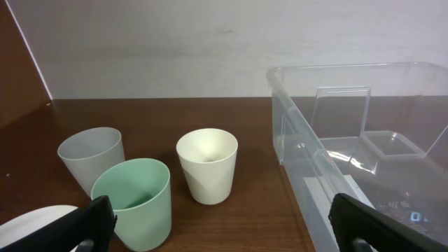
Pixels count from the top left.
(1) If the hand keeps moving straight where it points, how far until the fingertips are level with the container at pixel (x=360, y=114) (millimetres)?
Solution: 313 millimetres
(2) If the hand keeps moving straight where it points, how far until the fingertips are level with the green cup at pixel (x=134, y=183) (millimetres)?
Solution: 147 millimetres
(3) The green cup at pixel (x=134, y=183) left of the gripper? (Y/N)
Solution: Y
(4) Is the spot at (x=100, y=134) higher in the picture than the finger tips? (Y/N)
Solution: Y
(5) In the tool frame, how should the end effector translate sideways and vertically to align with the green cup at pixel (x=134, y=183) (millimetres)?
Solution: 110 millimetres to the left, then 112 millimetres down
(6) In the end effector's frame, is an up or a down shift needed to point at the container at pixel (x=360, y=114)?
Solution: down
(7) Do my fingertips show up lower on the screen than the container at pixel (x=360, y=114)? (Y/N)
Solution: Y
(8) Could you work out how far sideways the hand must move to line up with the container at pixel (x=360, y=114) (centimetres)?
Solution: 24.9 centimetres to the right
